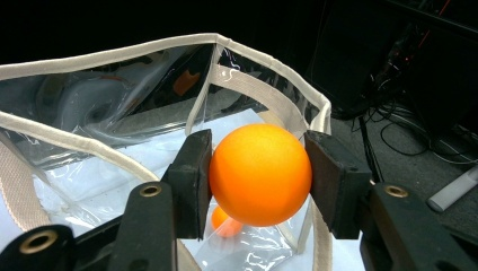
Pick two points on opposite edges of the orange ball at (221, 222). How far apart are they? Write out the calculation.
Real span ≈ 3.7 cm
Edges: (212, 215), (236, 234)
Span in the image = √((236 - 212)² + (234 - 215)²) = 31 px
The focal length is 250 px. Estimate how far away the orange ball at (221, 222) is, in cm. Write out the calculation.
Depth = focal length · real span / span in the image = 250 · 3.7 / 31 = 29.8 cm
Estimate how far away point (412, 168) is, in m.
1.308
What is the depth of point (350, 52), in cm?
132.7
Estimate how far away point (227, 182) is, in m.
0.087
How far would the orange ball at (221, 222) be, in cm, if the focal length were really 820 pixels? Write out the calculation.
Depth = focal length · real span / span in the image = 820 · 3.7 / 31 = 97.9 cm
